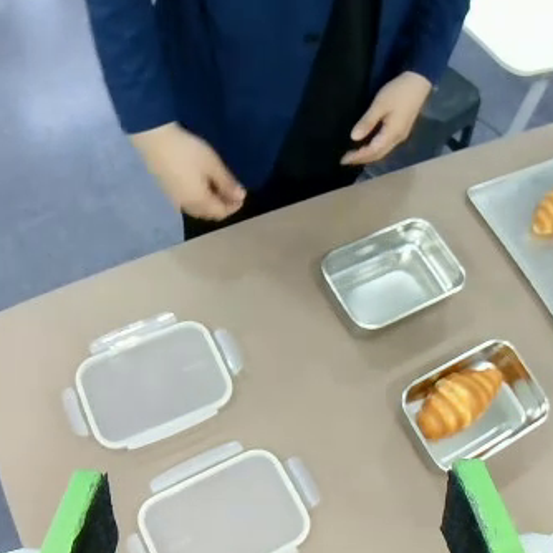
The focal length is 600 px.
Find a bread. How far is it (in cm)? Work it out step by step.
Pixel: (466, 393)
Endpoints: (448, 377), (471, 423)
Size in the image = sqrt((471 - 448)^2 + (423 - 377)^2) = 51 px
Actual size ≈ 6.6 cm
Distance from the camera = focal length * actual size / size in the image = 600 * 6.6 / 51 = 77.6 cm
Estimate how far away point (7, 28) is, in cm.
236.5
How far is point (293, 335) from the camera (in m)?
0.805
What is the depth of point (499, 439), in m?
0.754
